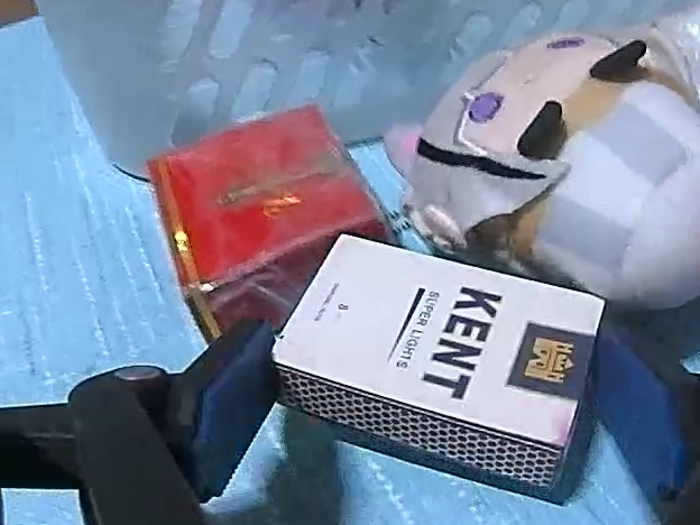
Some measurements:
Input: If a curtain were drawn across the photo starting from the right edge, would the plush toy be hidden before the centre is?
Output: yes
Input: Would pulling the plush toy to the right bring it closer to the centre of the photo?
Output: no
